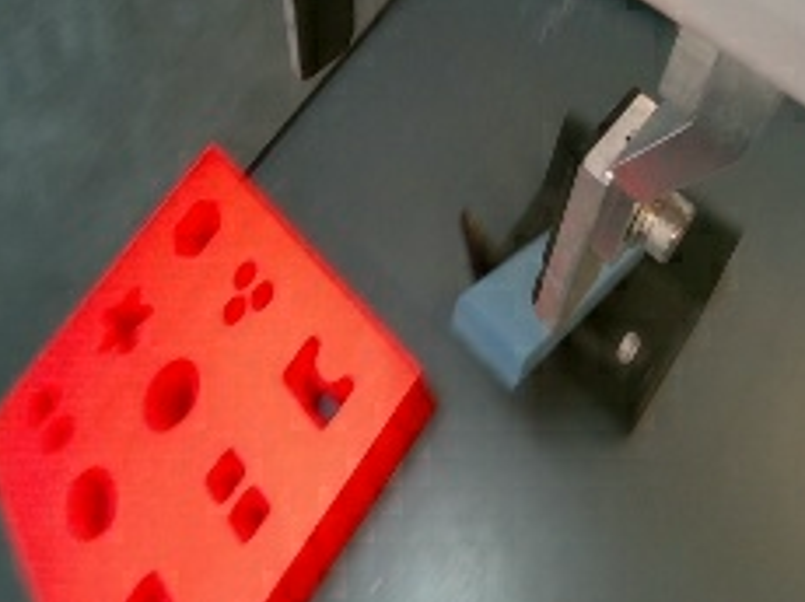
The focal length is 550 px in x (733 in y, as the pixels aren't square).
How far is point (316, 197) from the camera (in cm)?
45.0
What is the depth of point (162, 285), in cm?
39.2
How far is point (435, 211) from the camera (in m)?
0.41
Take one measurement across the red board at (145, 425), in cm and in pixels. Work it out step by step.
Actual size ≈ 24.0 cm
Opposite edges: (47, 347), (323, 568)
Size in the image = √((323 − 47)² + (568 − 347)²) = 354 px
